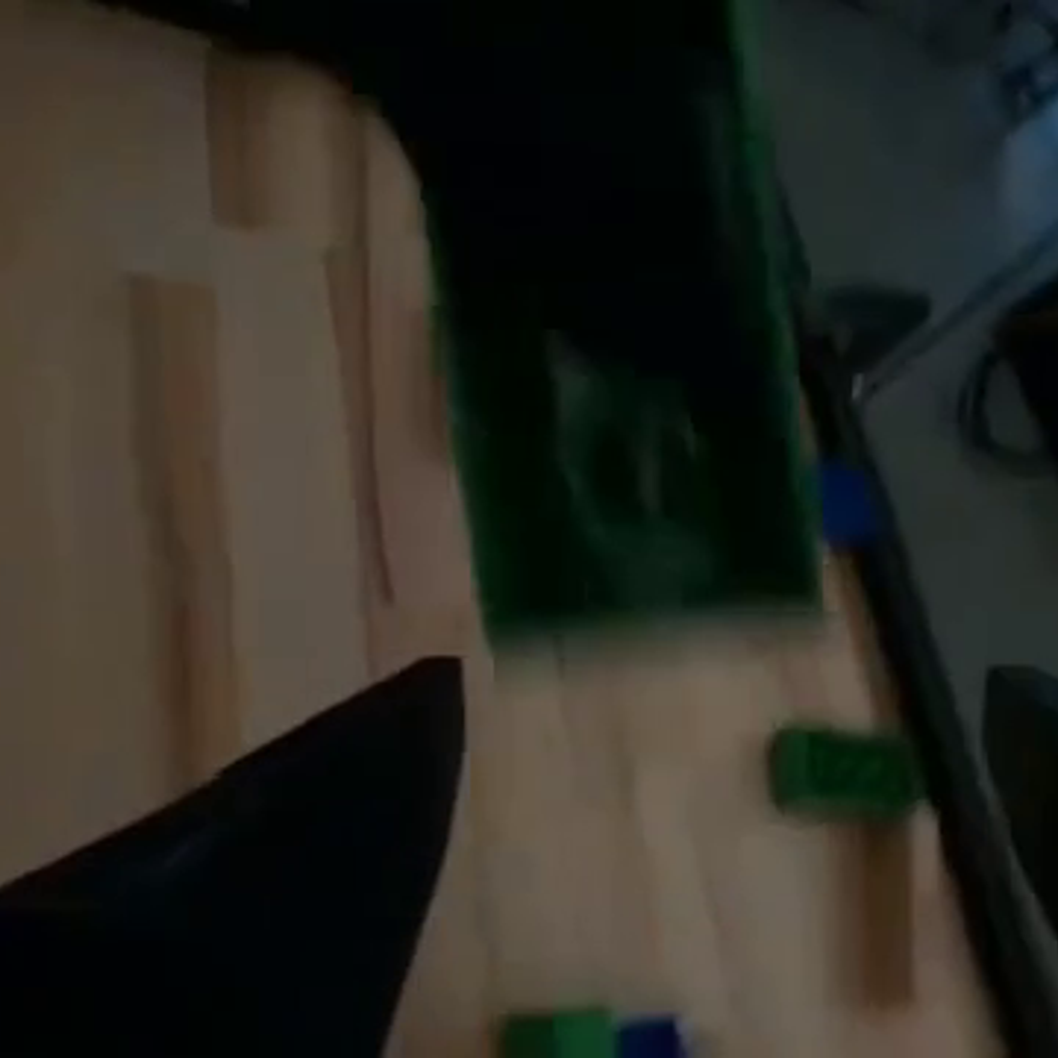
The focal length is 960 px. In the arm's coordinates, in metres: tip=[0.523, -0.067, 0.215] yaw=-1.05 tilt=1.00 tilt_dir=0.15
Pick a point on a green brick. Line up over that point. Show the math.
Green brick: pixel (847, 777)
Where the gripper would land: (291, 943)
Offset right in the picture ≈ 0.205 m
Offset up in the picture ≈ 0.078 m
Picture right, in the arm's axes = (cos(yaw), sin(yaw)) = (cos(-1.05), sin(-1.05)) = (0.498, -0.867)
Picture up, in the arm's axes = (-sin(yaw), cos(yaw)) = (0.867, 0.498)
Move = offset right * picture right + offset up * picture up = 0.205 * (0.498, -0.867) + 0.078 * (0.867, 0.498) = (0.170, -0.139) m
Target = tip + move = (0.523, -0.067) + (0.170, -0.139) = (0.693, -0.206) m
Distance to move = sqrt(0.170^2 + (-0.139)^2) = 0.220 m
Lined up before moving (within 0.02 m)? 0.220 >= 0.02, so no
